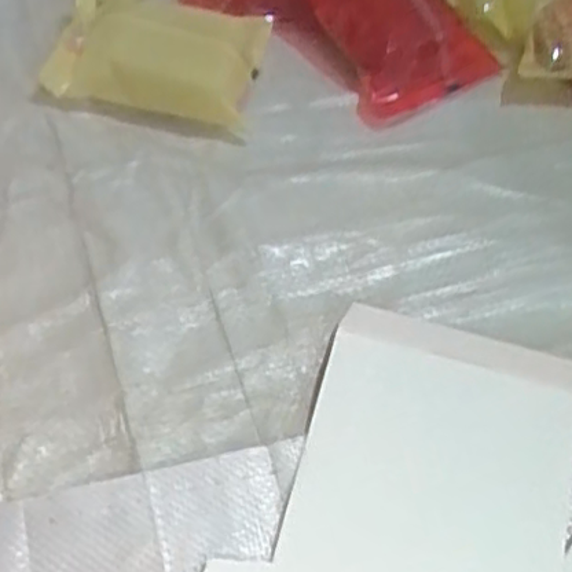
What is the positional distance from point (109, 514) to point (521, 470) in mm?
195

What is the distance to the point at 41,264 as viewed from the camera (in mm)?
446

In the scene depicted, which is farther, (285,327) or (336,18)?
(336,18)

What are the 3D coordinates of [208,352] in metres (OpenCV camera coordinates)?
(-0.040, 0.034, 0.426)

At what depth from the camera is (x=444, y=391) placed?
1.343 ft

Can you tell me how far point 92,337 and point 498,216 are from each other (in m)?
0.238

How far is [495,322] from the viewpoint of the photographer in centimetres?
44.4

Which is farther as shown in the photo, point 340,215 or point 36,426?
point 340,215

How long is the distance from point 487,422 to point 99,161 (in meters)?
0.263

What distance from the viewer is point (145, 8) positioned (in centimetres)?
50.8

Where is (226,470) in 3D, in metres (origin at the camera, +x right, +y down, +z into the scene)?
(-0.028, 0.087, 0.385)

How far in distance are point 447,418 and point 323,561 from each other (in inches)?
3.67

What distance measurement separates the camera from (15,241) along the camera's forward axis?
0.455 metres

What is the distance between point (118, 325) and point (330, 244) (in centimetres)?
12.6

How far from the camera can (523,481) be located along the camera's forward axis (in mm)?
393

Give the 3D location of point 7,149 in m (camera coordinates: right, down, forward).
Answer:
(-0.160, -0.079, 0.479)

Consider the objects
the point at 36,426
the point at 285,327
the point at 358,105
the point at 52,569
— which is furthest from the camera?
the point at 358,105

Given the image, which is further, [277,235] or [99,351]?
[277,235]

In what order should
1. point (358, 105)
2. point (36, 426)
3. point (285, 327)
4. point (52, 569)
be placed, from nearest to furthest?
point (52, 569), point (36, 426), point (285, 327), point (358, 105)

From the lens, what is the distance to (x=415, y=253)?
465mm

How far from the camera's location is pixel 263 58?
524mm

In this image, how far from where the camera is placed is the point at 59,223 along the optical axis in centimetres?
46.2

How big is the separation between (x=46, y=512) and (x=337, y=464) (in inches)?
5.32
